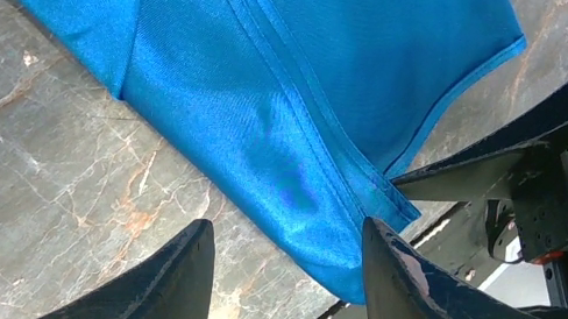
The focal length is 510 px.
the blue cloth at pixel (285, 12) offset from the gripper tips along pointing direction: 0.10 meters
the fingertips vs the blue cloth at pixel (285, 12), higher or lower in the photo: lower
